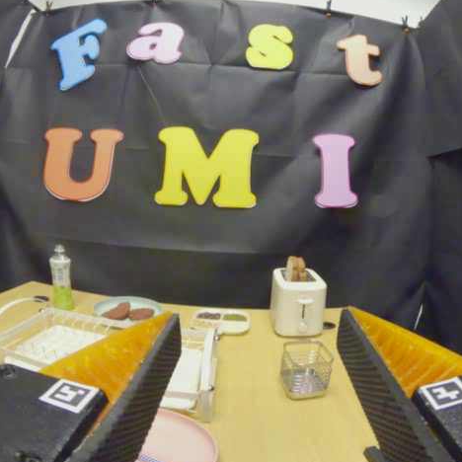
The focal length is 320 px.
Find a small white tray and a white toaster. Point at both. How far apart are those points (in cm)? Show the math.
Small white tray: at (221, 321), depth ~ 80.0 cm
White toaster: at (298, 301), depth ~ 73.2 cm
Difference in the image plane ~ 22.2 cm
Depth difference = 80.0 - 73.2 = 6.8 cm
Straight-line distance = sqrt(difference in the image plane**2 + depth difference**2) = sqrt(22.2**2 + 6.8**2) = 23.2 cm
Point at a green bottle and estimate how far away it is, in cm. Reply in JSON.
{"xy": [61, 277], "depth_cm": 72.7}
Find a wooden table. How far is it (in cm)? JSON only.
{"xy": [271, 421], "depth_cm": 35.5}
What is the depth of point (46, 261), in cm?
95.7
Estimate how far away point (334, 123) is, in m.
1.162
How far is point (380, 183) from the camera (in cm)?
116.2
